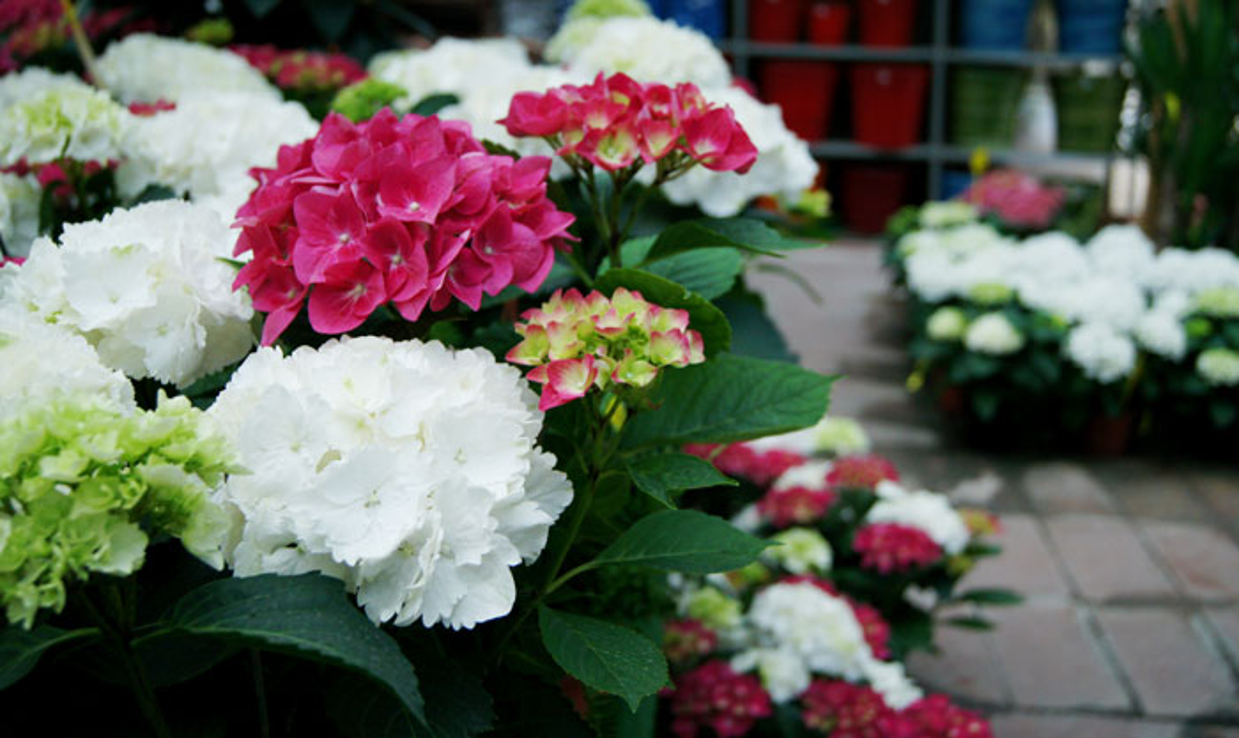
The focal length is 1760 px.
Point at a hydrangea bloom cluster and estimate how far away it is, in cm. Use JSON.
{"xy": [390, 475], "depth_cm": 83.0}
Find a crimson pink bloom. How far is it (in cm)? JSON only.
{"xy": [393, 223], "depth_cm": 91.0}
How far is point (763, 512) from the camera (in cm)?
200.1
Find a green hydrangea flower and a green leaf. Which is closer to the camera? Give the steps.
Green hydrangea flower: at (365, 98), depth ≈ 142.4 cm
Green leaf: at (300, 627), depth ≈ 78.2 cm
Compare the depths: 78.2 < 142.4
Answer: green leaf
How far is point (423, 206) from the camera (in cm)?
92.5
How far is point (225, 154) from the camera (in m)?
1.314
